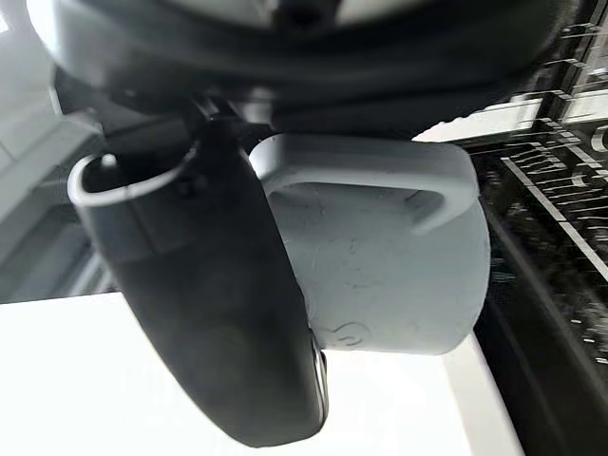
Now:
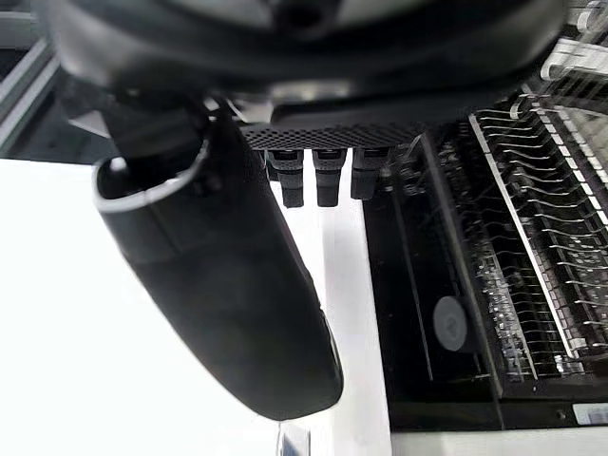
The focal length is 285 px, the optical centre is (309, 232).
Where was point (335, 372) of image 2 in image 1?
on the gripper
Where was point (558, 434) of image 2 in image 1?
out of view
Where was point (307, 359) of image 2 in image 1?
on the gripper
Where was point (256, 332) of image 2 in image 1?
on the gripper
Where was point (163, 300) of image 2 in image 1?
on the gripper
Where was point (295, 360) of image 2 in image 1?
on the gripper
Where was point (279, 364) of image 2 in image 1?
on the gripper
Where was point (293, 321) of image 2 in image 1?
on the gripper
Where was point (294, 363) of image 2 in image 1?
on the gripper
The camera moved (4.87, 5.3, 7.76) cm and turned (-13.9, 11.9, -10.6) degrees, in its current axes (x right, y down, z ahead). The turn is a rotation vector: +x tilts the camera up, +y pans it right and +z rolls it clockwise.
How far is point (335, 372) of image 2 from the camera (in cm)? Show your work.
Match in image 1: it moves with the camera, so can't triangulate
Depth by eye ≈ 8.7 cm
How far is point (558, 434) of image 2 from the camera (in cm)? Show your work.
Match in image 1: out of view, so can't triangulate
Depth by eye ≈ 22.0 cm
